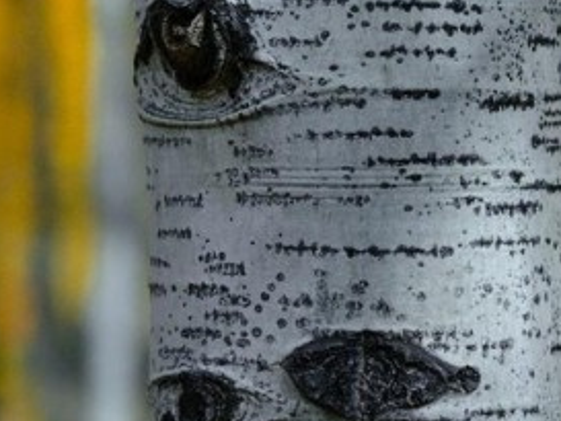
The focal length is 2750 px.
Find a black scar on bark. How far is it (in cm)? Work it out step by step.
Position in the image: (372, 374)
Opposite edges: (284, 370), (477, 380)
Size in the image = √((477 − 284)² + (380 − 370)²) = 193 px
Physical size ≈ 8.7 cm
Distance = focal length × physical size / size in the image = 2750 × 8.7 / 193 = 124.0 cm
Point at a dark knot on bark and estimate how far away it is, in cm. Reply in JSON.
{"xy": [196, 31], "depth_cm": 125.7}
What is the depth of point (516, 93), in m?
1.267
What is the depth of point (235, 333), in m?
1.259
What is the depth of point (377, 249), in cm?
123.4
